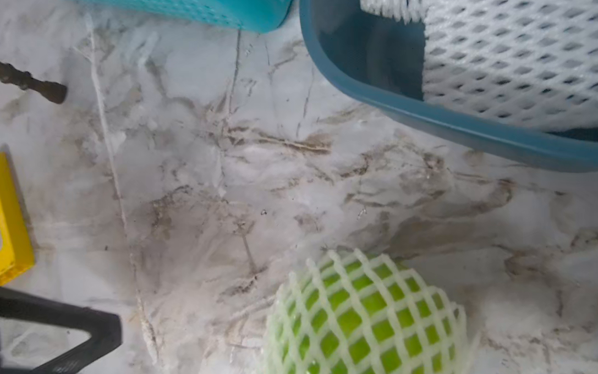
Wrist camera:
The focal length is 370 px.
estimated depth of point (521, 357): 156 millimetres
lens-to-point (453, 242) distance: 178 millimetres
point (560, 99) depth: 146 millimetres
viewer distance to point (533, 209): 164 millimetres
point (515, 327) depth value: 159 millimetres
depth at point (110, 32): 339 millimetres
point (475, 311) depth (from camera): 168 millimetres
